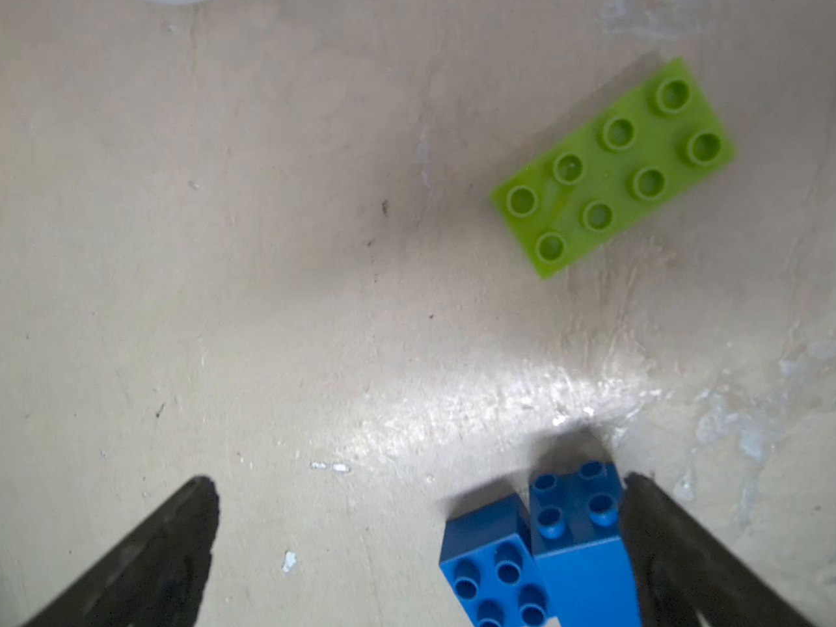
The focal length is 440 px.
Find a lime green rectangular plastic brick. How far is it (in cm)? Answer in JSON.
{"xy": [654, 145], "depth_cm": 12.9}
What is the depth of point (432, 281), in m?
0.16
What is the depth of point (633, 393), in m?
0.15
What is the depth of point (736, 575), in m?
0.07
